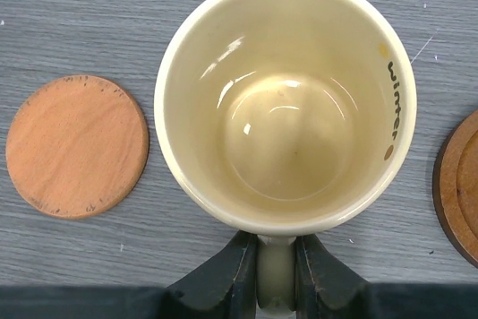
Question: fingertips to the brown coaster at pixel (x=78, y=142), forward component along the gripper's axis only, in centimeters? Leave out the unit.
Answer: 7.5

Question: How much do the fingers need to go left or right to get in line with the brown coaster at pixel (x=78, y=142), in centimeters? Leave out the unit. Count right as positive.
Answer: -12.2

